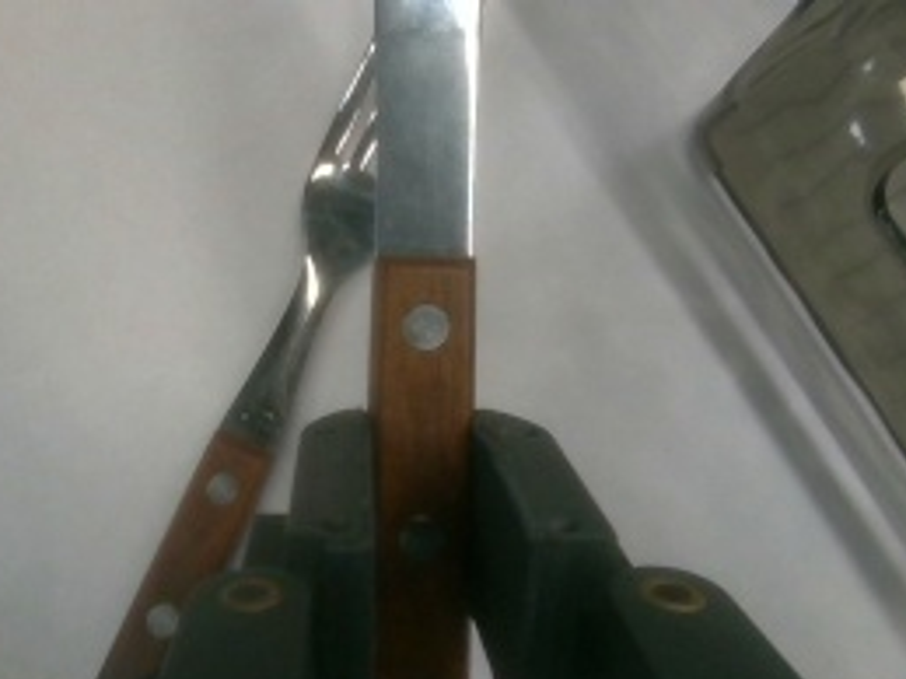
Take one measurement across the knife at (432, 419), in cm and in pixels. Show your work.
Actual span ≈ 1.1 cm
Endpoints: (371, 419), (469, 420)
Apparent span = sqrt((469 - 371)^2 + (420 - 419)^2) = 98 px
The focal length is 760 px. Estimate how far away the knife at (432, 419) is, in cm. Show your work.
Distance from the camera = focal length * actual span / apparent span = 760 * 1.1 / 98 = 8.5 cm
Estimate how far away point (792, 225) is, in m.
0.159
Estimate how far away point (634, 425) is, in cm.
16.5
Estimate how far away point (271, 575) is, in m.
0.069
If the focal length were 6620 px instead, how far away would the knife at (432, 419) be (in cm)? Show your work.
Distance from the camera = focal length * actual span / apparent span = 6620 * 1.1 / 98 = 74.3 cm
